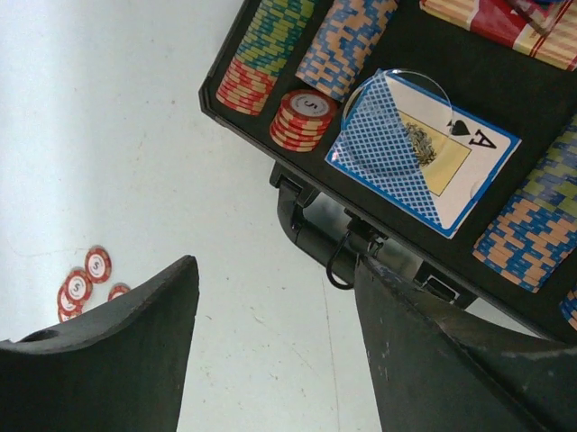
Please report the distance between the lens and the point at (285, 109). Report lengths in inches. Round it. around 10 inches
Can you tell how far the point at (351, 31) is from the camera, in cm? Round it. around 24 centimetres
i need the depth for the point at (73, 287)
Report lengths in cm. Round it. around 44 centimetres
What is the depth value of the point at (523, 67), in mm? around 213 millimetres
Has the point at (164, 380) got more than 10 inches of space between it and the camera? no
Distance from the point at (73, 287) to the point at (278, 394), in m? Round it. around 0.27 metres
